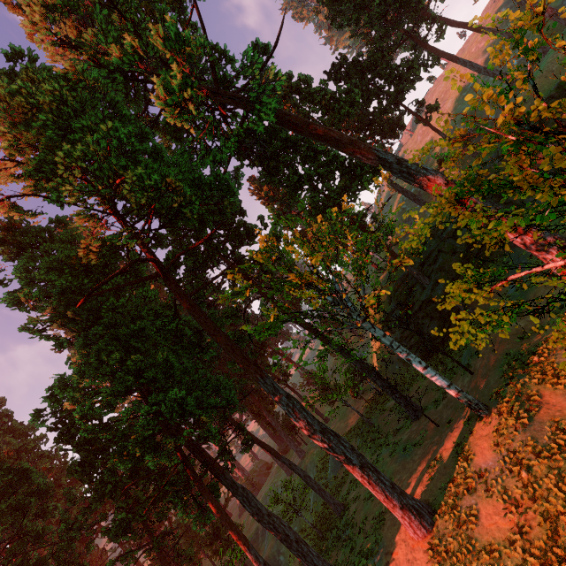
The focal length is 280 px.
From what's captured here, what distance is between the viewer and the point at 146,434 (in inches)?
626

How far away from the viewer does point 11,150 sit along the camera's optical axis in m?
15.3

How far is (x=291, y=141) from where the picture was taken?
27.9 m

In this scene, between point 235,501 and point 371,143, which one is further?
point 235,501

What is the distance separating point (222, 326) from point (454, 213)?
19315 mm

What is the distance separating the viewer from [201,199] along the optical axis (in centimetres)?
1911

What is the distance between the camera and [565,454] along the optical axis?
10586mm

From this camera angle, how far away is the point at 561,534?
29.6ft

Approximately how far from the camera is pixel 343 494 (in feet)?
77.9

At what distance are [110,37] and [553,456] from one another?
31284 millimetres

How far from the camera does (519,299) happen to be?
21.1 m

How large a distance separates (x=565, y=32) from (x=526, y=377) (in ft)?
113

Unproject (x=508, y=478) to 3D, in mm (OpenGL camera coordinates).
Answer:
(9375, -8128, -11742)

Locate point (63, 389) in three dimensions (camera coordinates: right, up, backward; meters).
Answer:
(-15.45, -7.49, -19.89)

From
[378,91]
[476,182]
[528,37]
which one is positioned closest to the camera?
[476,182]

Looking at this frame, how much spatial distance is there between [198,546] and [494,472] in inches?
1639

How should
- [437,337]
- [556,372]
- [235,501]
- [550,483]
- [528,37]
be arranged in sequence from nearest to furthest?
[550,483] < [556,372] < [437,337] < [528,37] < [235,501]

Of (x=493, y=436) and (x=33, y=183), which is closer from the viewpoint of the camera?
(x=493, y=436)

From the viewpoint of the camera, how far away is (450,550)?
1191cm

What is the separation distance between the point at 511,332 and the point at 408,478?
11.4 m

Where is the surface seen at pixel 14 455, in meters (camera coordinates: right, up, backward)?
(-34.91, -22.49, -36.81)

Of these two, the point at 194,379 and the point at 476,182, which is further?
the point at 194,379

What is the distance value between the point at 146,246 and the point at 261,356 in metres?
27.0
